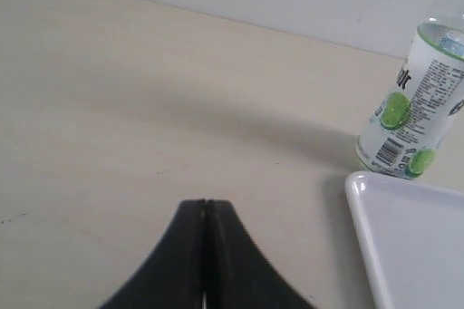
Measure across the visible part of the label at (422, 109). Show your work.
Real size: about 13.5 cm
Edge pixels: (387, 173), (459, 42)
Size in pixels = sqrt((459 - 387)^2 + (173 - 42)^2) = 149 px
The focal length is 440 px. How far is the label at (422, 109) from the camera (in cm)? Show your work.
Depth = focal length * real size / size in pixels = 440 * 13.5 / 149 = 39.9 cm
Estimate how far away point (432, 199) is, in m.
0.42
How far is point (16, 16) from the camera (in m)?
0.52
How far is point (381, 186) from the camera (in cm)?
41.6
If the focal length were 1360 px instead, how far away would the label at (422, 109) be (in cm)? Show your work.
Depth = focal length * real size / size in pixels = 1360 * 13.5 / 149 = 123.2 cm
